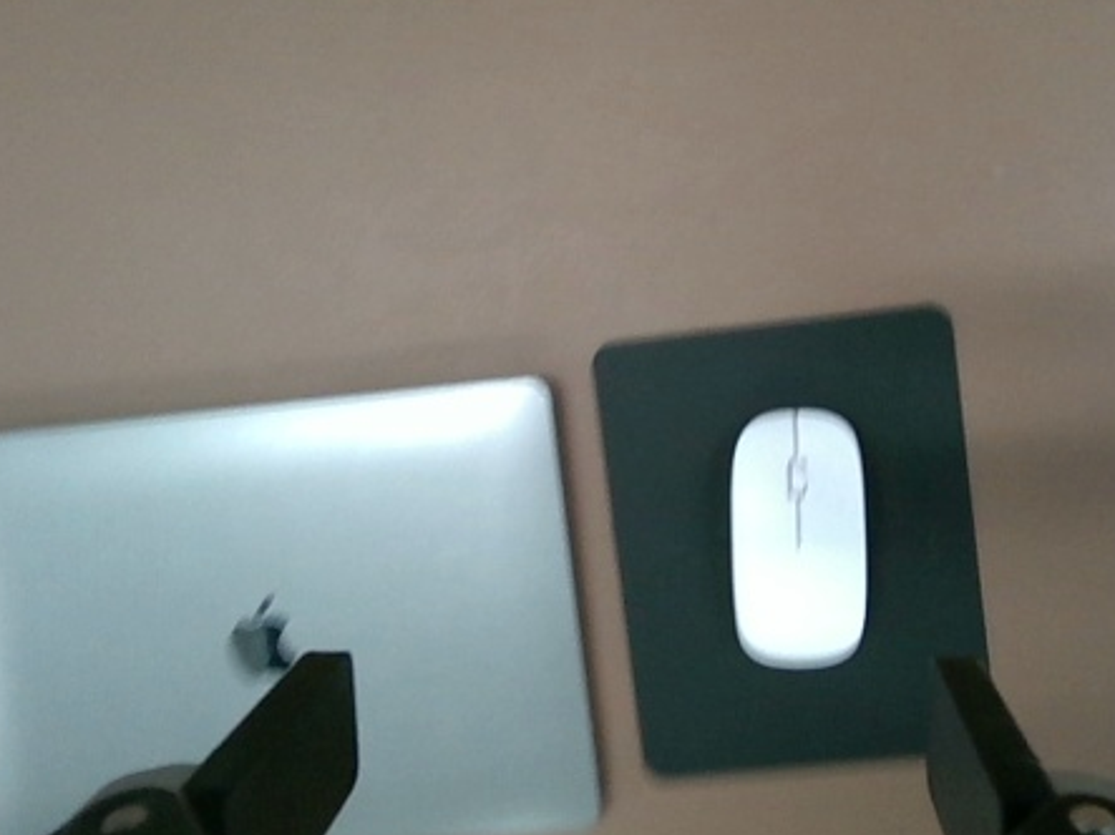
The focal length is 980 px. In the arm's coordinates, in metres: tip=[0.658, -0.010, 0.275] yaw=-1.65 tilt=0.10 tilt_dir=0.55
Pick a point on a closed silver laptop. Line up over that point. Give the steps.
Closed silver laptop: at (242, 582)
Going straight down, the gripper lands at: (719, 470)
Gap right in the image ≈ -0.225 m
Gap up in the image ≈ -0.051 m
Image right, in the arm's axes = (cos(yaw), sin(yaw)) = (cos(-1.65), sin(-1.65)) = (-0.079, -0.997)
Image up, in the arm's axes = (-sin(yaw), cos(yaw)) = (0.997, -0.079)
Move = gap right × image right + gap up × image up = -0.225 × (-0.079, -0.997) + (-0.051) × (0.997, -0.079) = (-0.033, 0.228) m
Target = tip + move = (0.658, -0.010) + (-0.033, 0.228) = (0.625, 0.218) m
Length of the move = √((-0.033)² + 0.228²) = 0.230 m
Lined up already (within 0.02 m)? 0.230 ≥ 0.02, so no
